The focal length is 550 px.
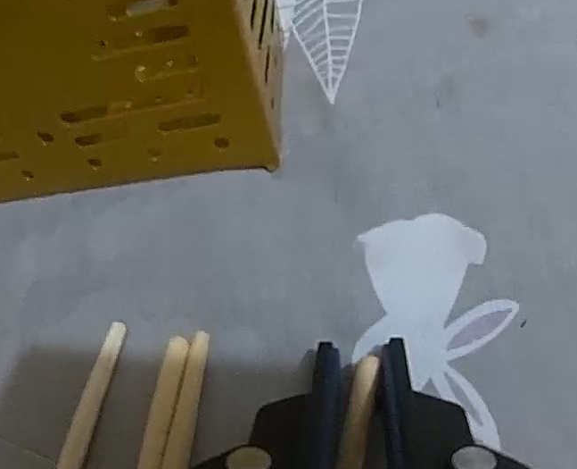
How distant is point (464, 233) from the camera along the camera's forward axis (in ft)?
0.473

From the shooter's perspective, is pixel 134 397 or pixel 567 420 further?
pixel 134 397

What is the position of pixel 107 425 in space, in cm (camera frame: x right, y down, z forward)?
(-4.8, 4.9, 13.2)

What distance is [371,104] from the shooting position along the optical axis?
179 mm

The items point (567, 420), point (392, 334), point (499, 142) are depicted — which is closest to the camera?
point (567, 420)

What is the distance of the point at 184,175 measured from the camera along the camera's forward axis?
17.8cm

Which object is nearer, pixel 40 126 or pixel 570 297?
pixel 570 297

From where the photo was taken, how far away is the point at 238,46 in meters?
0.140

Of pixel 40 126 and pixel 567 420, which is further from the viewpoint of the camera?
pixel 40 126

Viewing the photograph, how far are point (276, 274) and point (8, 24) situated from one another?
103 mm

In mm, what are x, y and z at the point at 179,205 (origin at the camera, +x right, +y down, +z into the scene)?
(-34, -9, 171)

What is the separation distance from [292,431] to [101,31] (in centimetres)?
11.0

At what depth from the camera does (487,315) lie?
0.129 metres

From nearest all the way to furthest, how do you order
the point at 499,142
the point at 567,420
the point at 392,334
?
the point at 567,420
the point at 392,334
the point at 499,142

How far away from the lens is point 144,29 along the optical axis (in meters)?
0.134

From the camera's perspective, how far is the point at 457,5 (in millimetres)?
202

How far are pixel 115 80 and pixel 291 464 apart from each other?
11.5 centimetres

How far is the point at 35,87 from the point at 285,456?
127 millimetres

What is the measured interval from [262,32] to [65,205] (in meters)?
0.089

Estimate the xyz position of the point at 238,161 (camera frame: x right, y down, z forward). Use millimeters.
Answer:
(-16, -23, 174)

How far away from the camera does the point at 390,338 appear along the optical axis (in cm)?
12.9

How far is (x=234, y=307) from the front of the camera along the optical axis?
0.146 metres

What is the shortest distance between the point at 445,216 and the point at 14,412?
13.6cm
